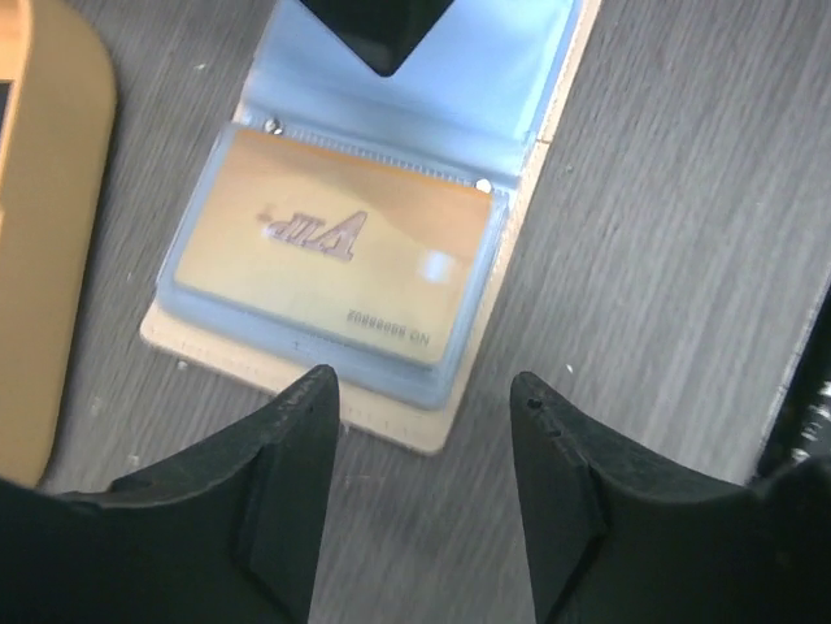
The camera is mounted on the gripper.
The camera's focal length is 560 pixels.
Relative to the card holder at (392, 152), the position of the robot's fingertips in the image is lower.
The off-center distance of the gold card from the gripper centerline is 2.6 cm to the left.
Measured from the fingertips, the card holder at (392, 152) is 7.2 cm away.
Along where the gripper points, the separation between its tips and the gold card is 4.1 cm.
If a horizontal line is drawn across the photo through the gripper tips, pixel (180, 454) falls below it.
